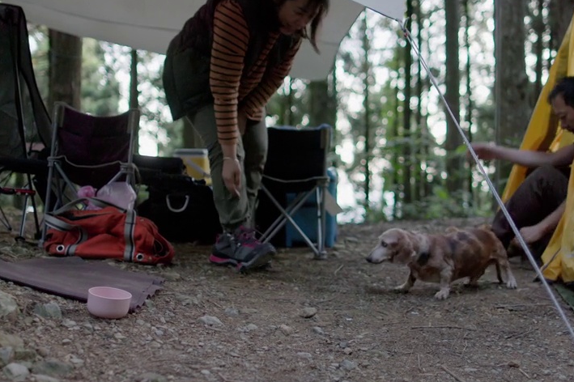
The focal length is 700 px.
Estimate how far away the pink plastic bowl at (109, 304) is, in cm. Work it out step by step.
Edges: (86, 302), (131, 302)
Actual size ≈ 17.1 cm
Apparent size = 131 - 86 = 45 px
Depth = focal length * actual size / apparent size = 700 * 17.1 / 45 = 266.0 cm
